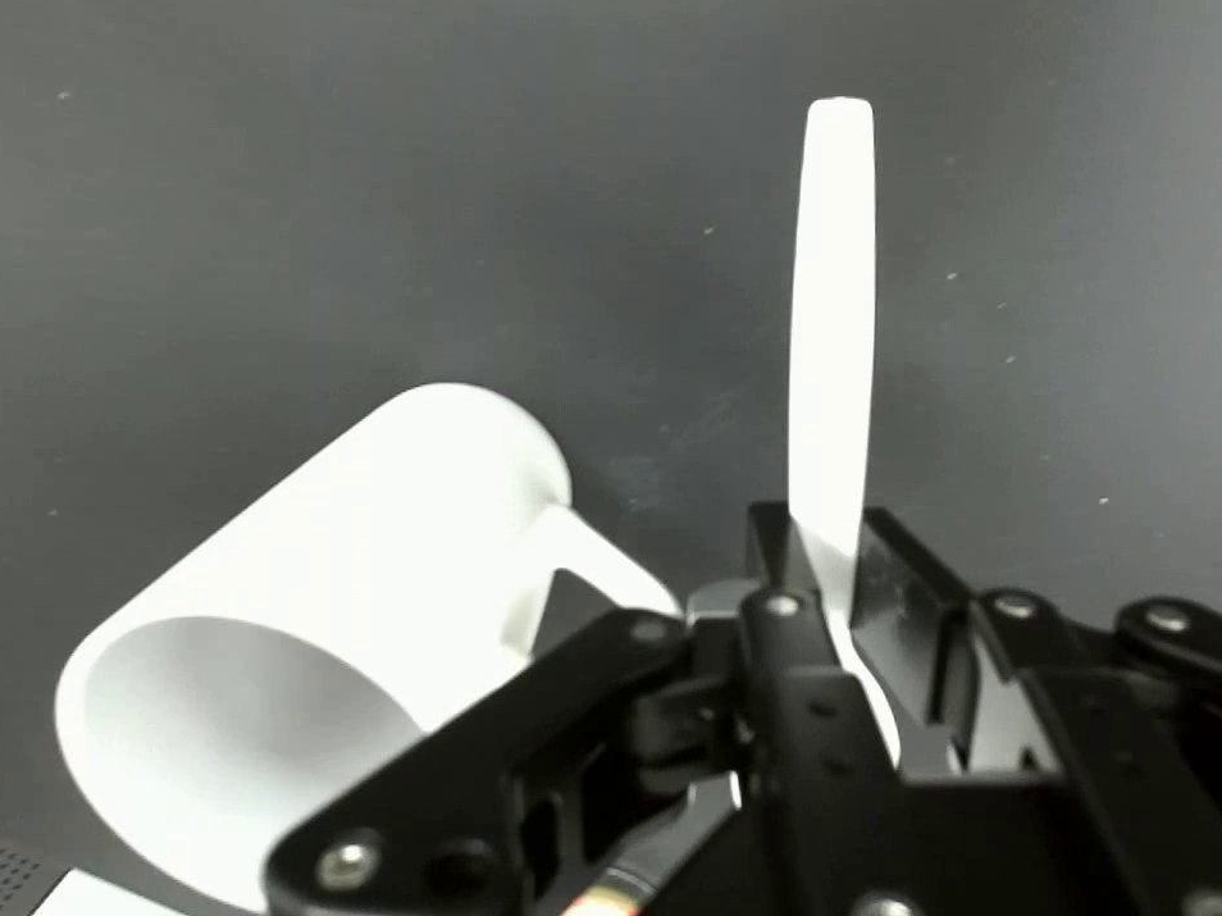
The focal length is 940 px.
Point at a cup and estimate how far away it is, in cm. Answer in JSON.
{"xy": [391, 533], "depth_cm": 19.7}
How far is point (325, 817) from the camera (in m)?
0.088
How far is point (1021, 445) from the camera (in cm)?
27.4
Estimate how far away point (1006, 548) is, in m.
0.290
